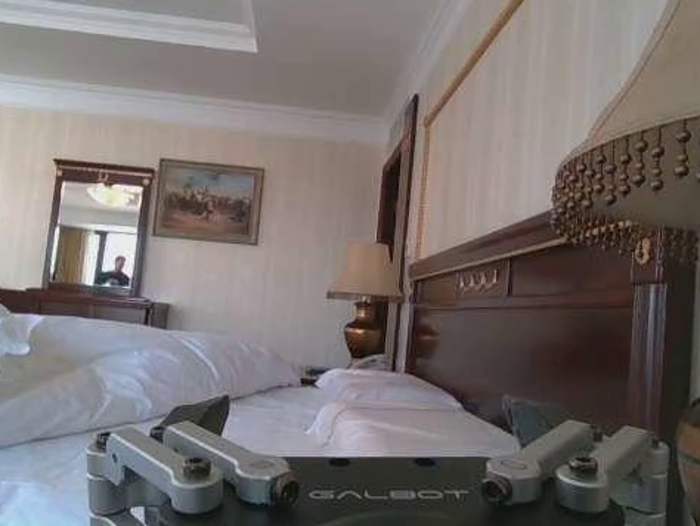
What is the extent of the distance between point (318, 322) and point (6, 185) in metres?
2.570

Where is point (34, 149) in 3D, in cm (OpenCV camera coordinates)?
(-239.5, -85.9, 432.9)

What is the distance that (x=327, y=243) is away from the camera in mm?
4509

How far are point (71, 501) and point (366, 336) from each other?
2294mm

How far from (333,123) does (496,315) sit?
10.587 feet

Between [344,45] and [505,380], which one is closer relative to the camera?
[505,380]

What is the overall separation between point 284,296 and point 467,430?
329.1 cm

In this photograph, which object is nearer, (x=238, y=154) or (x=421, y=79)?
(x=421, y=79)

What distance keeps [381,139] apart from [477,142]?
2.521 metres

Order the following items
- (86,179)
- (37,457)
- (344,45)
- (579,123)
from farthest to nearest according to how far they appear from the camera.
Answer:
(86,179) → (344,45) → (579,123) → (37,457)

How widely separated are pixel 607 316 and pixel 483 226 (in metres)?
0.937

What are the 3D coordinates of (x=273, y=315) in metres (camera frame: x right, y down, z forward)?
(-0.586, 0.403, 4.422)

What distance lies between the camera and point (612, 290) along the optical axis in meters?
1.067

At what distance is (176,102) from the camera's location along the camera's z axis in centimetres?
446.8

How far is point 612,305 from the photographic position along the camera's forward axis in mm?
1061

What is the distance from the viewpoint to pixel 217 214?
4432 mm

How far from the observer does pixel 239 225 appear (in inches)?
174.98

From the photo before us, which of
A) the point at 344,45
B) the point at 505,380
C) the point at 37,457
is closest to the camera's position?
the point at 37,457

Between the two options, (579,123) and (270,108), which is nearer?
(579,123)

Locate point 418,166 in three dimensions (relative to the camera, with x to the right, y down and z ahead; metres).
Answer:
(0.377, -0.534, 3.210)

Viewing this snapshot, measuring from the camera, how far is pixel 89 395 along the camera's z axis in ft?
4.570

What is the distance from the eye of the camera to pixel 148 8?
338.1cm

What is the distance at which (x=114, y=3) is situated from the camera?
3.369 metres
